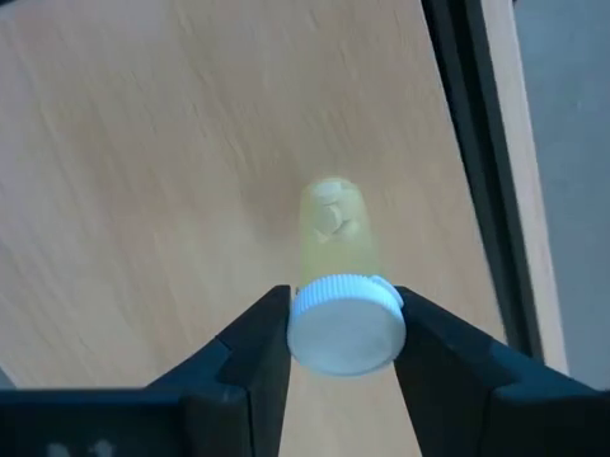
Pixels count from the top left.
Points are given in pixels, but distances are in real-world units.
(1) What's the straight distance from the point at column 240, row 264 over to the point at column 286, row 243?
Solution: About 1.9 cm
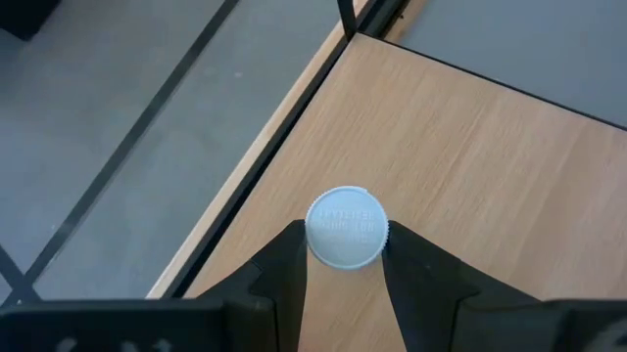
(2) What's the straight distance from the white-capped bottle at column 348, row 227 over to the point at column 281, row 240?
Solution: About 2.2 cm
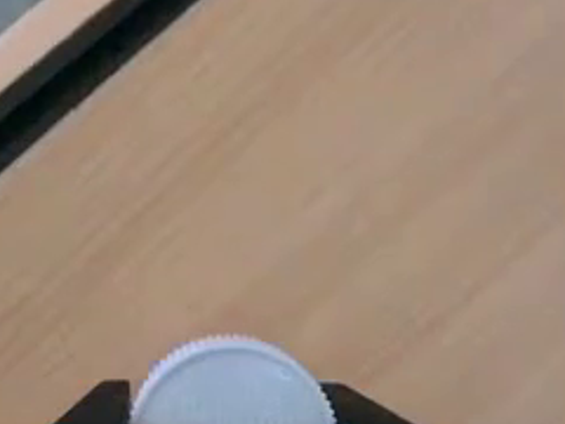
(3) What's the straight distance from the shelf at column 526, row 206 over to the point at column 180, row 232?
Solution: About 7.4 cm
